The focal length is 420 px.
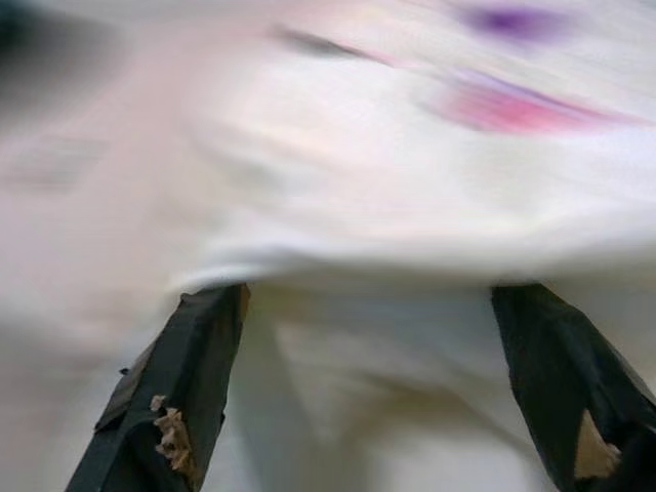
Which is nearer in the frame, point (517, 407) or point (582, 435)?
point (582, 435)

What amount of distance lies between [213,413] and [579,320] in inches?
2.80

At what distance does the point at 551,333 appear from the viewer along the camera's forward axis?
76 millimetres

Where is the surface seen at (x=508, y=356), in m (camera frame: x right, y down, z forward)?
(0.041, 0.026, 0.095)

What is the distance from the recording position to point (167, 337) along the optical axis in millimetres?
75

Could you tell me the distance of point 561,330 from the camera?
0.075 m

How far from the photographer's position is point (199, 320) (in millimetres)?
78

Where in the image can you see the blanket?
(410, 204)

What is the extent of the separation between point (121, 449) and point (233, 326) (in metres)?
0.036

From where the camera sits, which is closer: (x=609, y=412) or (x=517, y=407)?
(x=609, y=412)

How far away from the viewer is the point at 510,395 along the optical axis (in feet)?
0.318

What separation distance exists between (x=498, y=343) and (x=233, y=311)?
0.063 meters

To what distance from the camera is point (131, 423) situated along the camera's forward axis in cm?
6.2

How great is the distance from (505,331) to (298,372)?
0.050 meters

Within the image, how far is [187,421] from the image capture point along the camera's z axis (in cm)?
6.7

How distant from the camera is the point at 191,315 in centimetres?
8.0

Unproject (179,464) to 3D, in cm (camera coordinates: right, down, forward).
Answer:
(-2.3, 3.5, 6.4)
